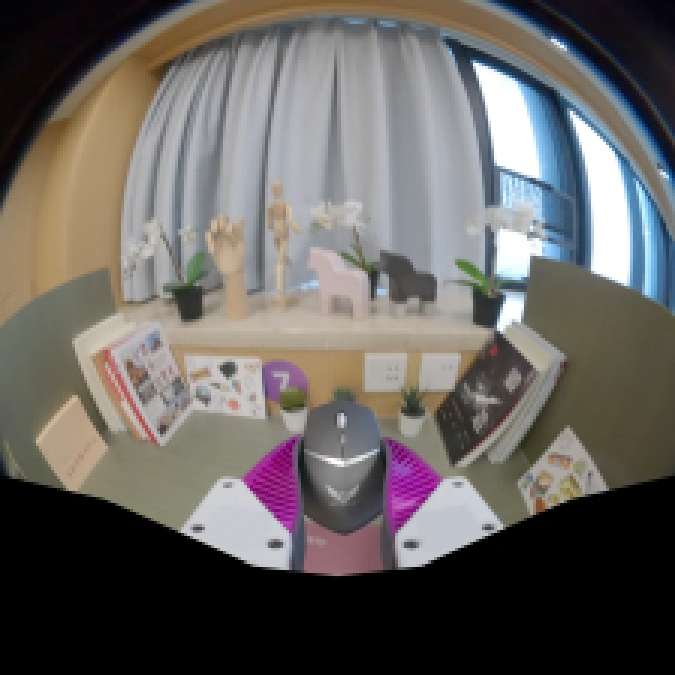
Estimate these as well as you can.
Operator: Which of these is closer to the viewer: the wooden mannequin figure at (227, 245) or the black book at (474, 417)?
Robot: The black book is nearer.
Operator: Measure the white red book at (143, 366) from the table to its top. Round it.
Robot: Its top is 0.23 meters up.
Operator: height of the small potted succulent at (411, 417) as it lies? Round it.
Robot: It stands 0.11 meters high.
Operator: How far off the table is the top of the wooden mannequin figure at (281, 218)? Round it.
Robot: Its top is 0.53 meters up.
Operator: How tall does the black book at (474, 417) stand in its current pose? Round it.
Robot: It stands 0.21 meters high.
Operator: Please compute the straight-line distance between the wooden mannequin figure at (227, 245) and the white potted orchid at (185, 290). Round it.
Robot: Roughly 0.17 meters.
